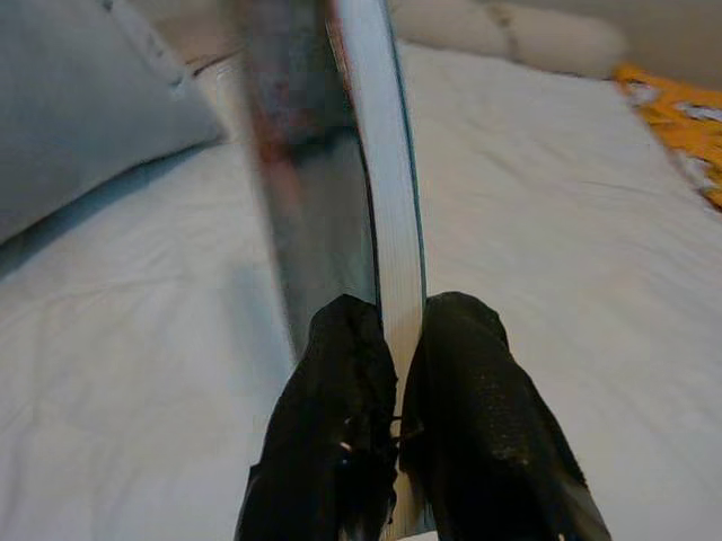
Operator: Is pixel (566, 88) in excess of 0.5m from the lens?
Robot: yes
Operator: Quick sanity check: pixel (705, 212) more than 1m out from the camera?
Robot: no
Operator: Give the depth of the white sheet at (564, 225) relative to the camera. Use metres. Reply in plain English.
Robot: The distance between the camera and the white sheet at (564, 225) comes out to 0.519m.
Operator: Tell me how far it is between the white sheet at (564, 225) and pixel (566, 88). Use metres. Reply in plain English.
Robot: The estimated distance from pixel (566, 88) to the white sheet at (564, 225) is 0.542m.
